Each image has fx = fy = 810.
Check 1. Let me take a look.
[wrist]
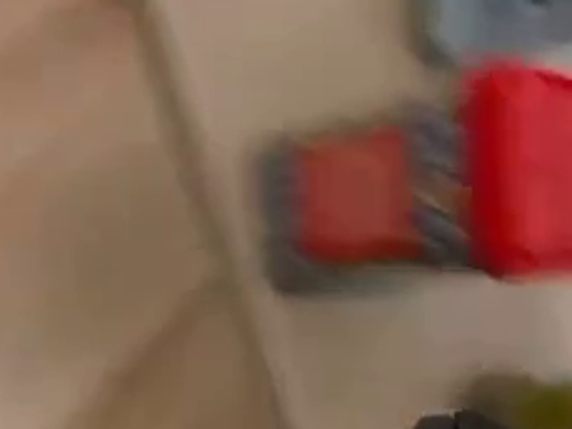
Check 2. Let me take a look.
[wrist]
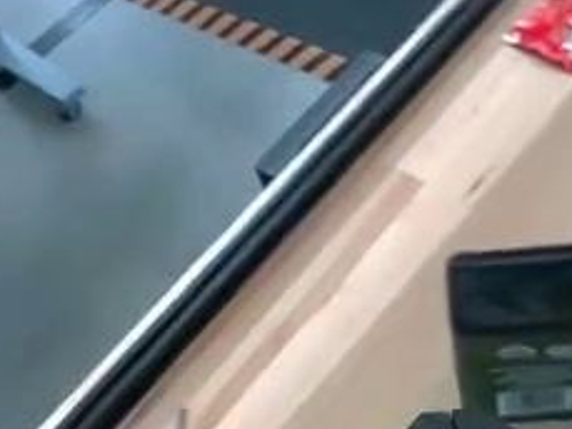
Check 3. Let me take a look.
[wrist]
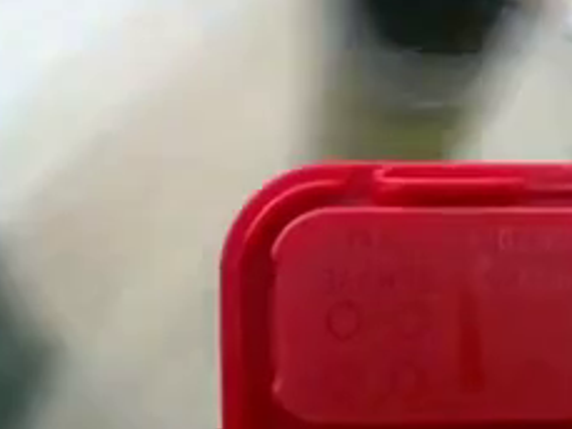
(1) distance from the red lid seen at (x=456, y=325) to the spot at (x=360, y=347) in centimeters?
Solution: 0.9
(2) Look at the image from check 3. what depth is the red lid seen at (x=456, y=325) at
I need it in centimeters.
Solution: 7.6
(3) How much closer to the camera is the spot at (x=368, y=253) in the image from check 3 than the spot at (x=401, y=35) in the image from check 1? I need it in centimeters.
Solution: 40.6
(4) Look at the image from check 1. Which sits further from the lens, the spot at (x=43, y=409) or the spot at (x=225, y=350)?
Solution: spot at (x=225, y=350)
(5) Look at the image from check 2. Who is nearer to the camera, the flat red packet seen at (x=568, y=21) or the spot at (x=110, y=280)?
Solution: flat red packet seen at (x=568, y=21)
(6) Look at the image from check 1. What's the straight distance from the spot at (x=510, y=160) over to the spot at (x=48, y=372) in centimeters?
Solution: 20.1
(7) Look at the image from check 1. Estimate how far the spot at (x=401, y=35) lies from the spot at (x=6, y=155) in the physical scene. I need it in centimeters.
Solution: 24.7
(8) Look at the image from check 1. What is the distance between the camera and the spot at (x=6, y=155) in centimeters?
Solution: 33.2
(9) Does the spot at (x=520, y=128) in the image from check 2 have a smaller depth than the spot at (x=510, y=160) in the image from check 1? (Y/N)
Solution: N
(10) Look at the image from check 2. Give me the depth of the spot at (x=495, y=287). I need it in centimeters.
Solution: 24.6
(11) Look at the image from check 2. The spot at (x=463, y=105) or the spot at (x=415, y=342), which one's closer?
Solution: spot at (x=415, y=342)
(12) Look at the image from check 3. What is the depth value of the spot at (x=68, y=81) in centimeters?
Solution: 43.8
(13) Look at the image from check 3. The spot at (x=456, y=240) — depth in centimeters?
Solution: 7.7
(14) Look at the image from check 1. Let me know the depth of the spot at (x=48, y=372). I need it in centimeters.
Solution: 33.0
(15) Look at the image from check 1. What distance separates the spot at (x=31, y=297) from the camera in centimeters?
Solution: 33.0
